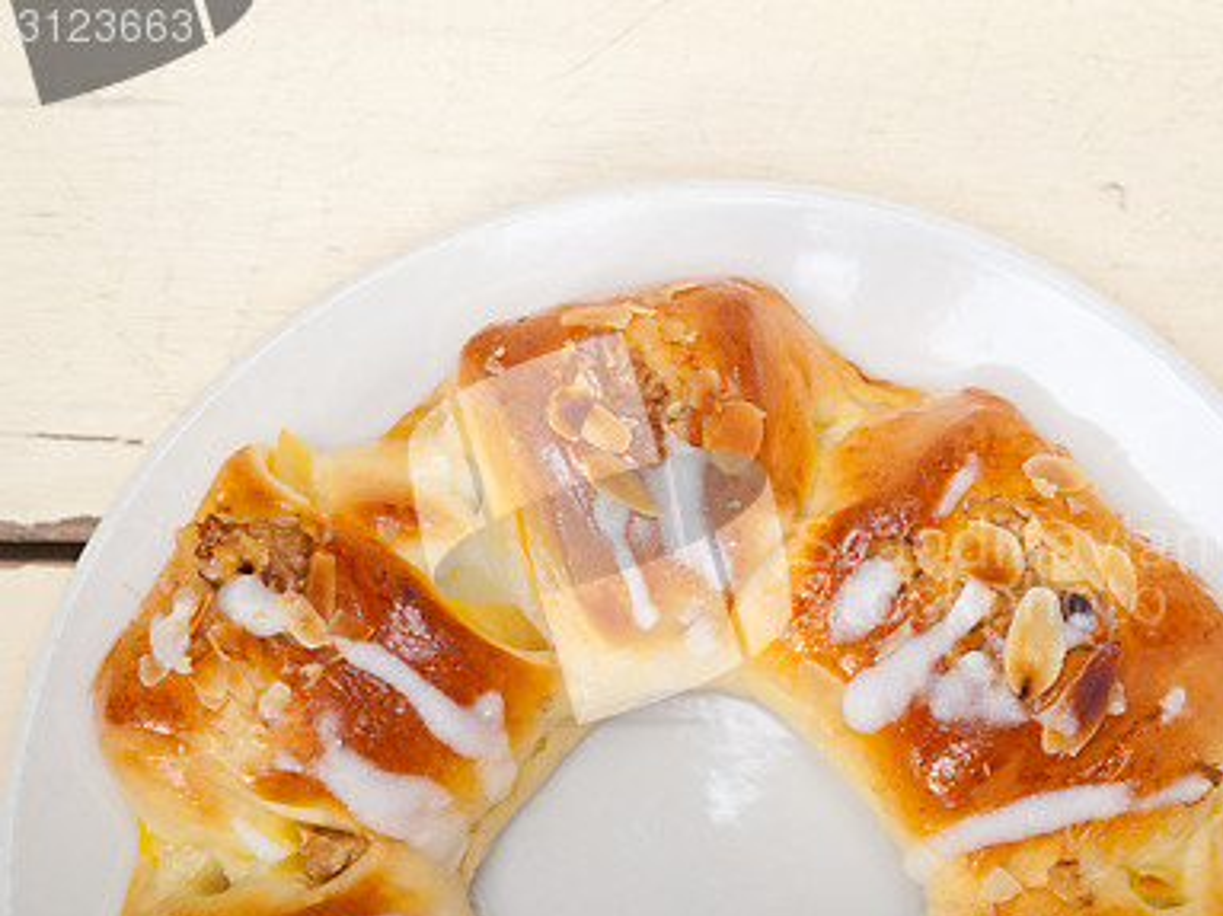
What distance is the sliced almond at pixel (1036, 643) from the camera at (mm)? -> 379
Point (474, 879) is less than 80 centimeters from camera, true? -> yes
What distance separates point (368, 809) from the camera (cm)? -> 38.1
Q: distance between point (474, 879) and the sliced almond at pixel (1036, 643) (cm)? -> 10.8
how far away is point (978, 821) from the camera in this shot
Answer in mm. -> 384
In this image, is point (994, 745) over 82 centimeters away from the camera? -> no
